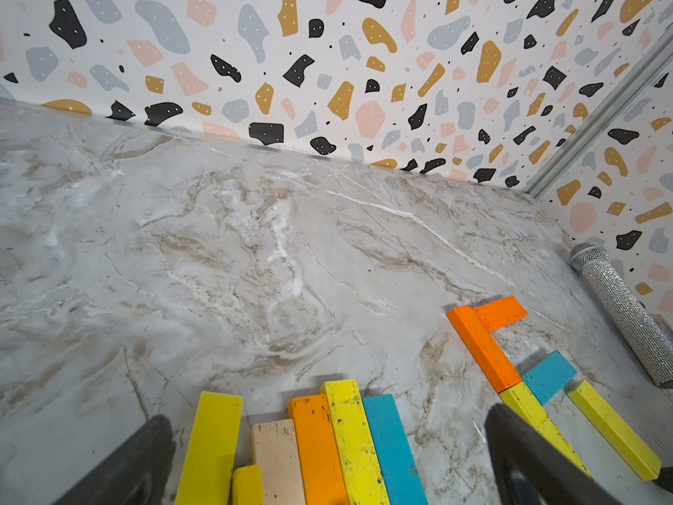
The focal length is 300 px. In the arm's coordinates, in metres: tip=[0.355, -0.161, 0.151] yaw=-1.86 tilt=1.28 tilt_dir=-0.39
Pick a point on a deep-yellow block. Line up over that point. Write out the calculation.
Deep-yellow block: pixel (208, 463)
Going straight down, the gripper lands at: (254, 497)
Error right in the picture ≈ -0.029 m
Error up in the picture ≈ 0.016 m
Picture right, in the arm's axes = (cos(yaw), sin(yaw)) = (cos(-1.86), sin(-1.86)) = (-0.285, -0.958)
Picture up, in the arm's axes = (-sin(yaw), cos(yaw)) = (0.958, -0.285)
Move = error right · picture right + error up · picture up = -0.029 · (-0.285, -0.958) + 0.016 · (0.958, -0.285) = (0.024, 0.023) m
Goal = tip + move = (0.355, -0.161) + (0.024, 0.023) = (0.379, -0.138) m
Distance to move = √(0.024² + 0.023²) = 0.033 m
Already lined up (within 0.02 m)? 0.033 ≥ 0.02, so no
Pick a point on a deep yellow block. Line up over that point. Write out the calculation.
Deep yellow block: pixel (518, 396)
Going straight down, the gripper lands at: (254, 497)
Error right in the picture ≈ 0.251 m
Error up in the picture ≈ 0.089 m
Picture right, in the arm's axes = (cos(yaw), sin(yaw)) = (cos(-1.86), sin(-1.86)) = (-0.285, -0.958)
Picture up, in the arm's axes = (-sin(yaw), cos(yaw)) = (0.958, -0.285)
Move = error right · picture right + error up · picture up = 0.251 · (-0.285, -0.958) + 0.089 · (0.958, -0.285) = (0.014, -0.266) m
Goal = tip + move = (0.355, -0.161) + (0.014, -0.266) = (0.369, -0.427) m
Distance to move = √(0.014² + (-0.266)²) = 0.266 m
Already lined up (within 0.02 m)? 0.266 ≥ 0.02, so no
